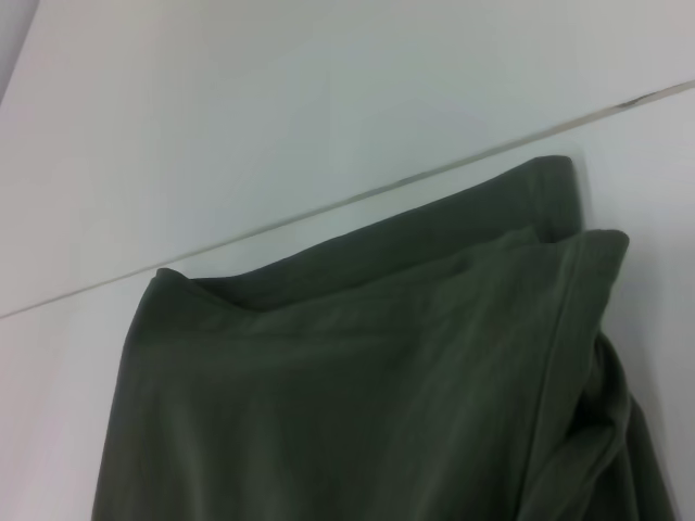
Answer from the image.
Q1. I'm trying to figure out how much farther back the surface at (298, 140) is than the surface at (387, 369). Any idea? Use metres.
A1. 0.125

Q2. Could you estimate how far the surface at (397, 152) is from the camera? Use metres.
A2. 0.352

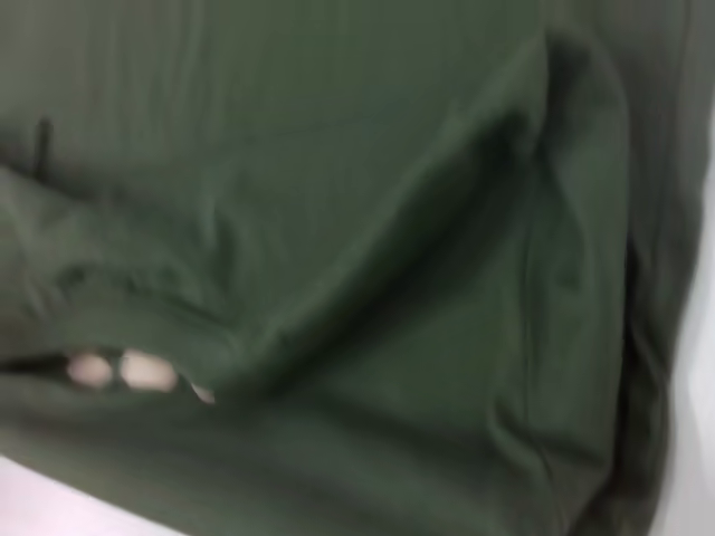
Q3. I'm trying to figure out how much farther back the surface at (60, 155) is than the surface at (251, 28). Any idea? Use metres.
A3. 0.074

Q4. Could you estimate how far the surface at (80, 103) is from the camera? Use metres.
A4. 0.423

